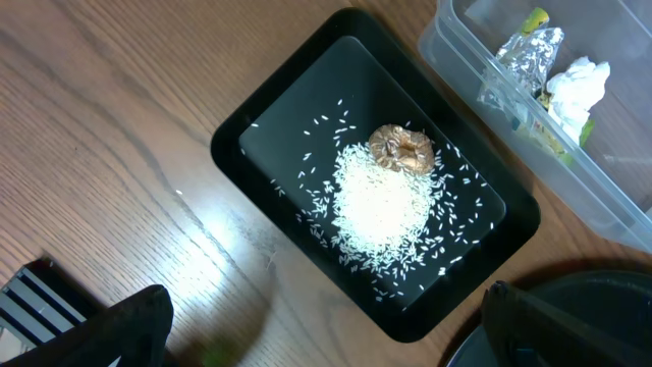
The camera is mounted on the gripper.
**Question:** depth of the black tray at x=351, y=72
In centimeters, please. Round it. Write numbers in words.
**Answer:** thirty-two centimetres

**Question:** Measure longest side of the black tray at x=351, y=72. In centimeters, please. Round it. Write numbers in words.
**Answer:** twenty-eight centimetres

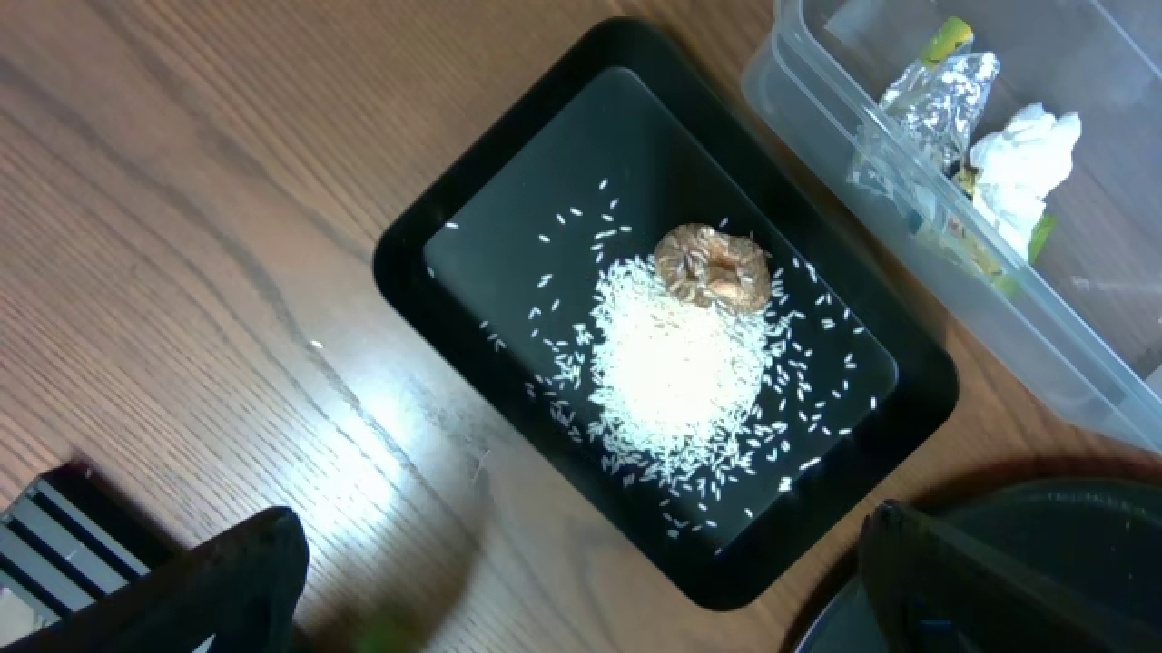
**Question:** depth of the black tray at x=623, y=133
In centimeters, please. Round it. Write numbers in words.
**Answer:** thirty-two centimetres

